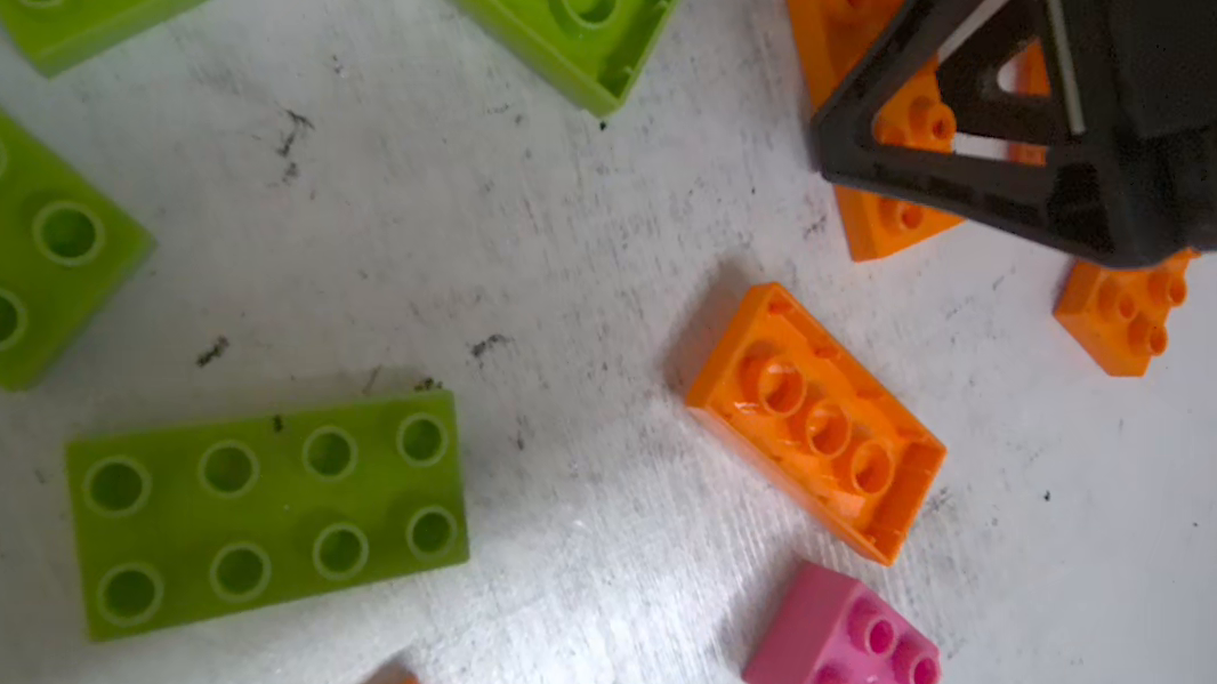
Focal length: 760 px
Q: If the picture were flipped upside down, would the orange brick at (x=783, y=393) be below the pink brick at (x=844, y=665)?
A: Yes.
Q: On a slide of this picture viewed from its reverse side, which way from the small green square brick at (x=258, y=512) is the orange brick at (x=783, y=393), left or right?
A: Left.
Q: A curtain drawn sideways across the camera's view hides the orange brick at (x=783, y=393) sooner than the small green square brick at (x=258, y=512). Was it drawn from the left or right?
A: Right.
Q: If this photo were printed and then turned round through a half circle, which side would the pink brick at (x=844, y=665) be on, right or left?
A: Left.
